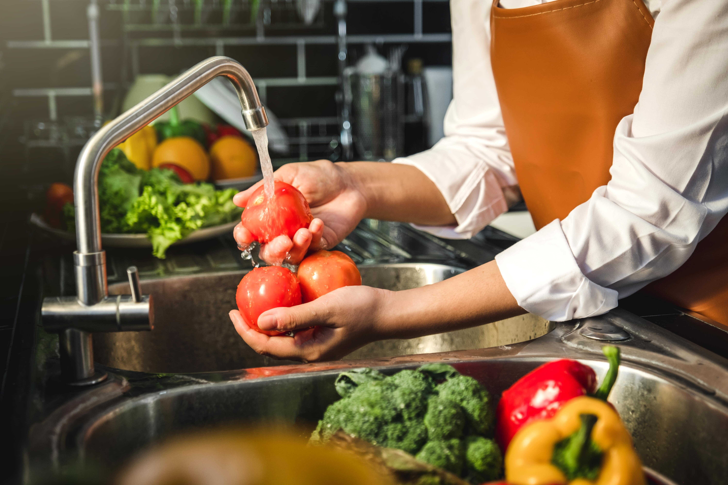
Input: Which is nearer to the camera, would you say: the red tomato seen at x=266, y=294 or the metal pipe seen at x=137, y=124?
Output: the metal pipe
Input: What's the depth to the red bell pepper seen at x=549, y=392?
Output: 783 mm
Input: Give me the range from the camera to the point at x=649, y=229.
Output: 978 mm
